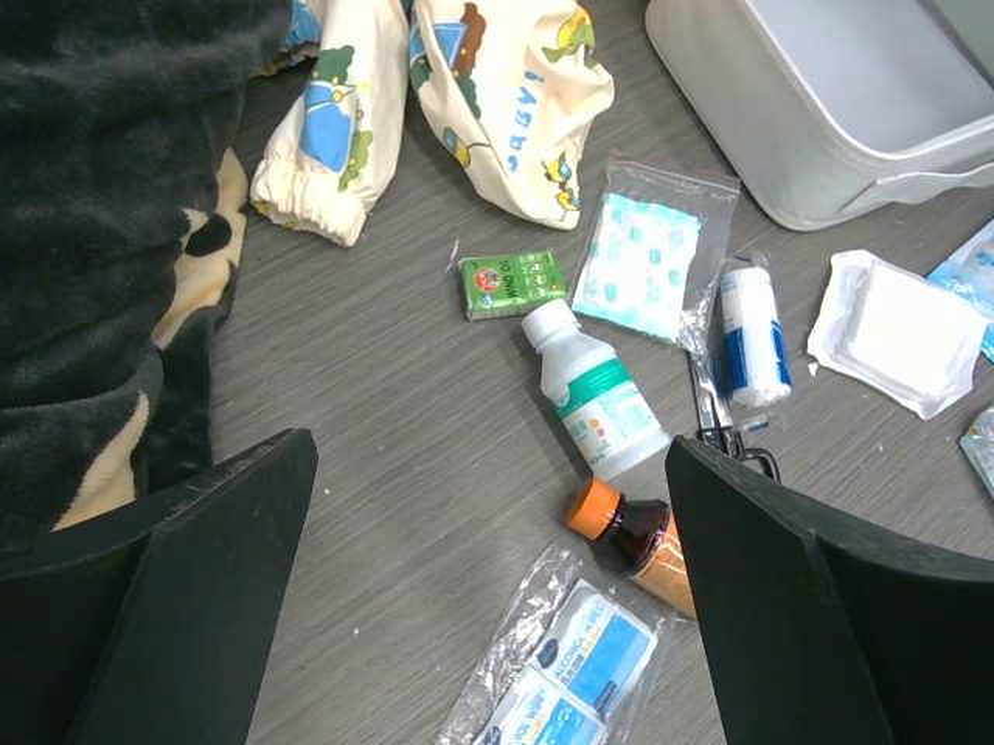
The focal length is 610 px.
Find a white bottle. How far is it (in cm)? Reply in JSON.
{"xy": [612, 426], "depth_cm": 31.2}
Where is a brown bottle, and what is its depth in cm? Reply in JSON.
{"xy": [637, 528], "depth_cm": 30.4}
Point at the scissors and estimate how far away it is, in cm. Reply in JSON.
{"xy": [716, 433], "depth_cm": 36.2}
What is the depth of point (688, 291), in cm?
38.0
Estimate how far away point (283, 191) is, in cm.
34.0
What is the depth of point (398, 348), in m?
0.356
